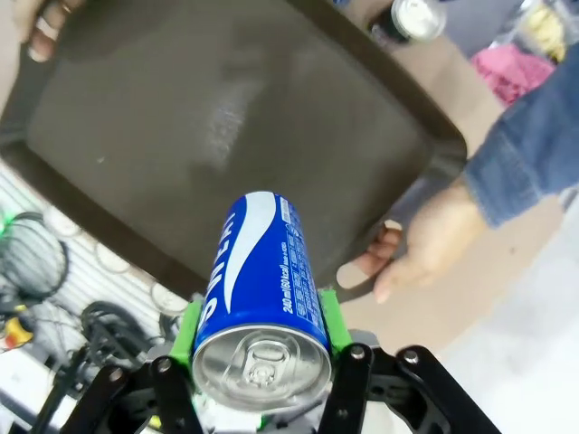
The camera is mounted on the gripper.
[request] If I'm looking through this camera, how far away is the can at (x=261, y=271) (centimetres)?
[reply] 12.4
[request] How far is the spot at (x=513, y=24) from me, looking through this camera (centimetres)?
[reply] 102.4
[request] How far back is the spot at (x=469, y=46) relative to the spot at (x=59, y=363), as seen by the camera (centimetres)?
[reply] 33.9
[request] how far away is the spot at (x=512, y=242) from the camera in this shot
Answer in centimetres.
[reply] 51.5
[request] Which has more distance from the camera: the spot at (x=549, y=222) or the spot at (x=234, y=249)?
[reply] spot at (x=549, y=222)
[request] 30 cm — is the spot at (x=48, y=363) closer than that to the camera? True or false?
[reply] false
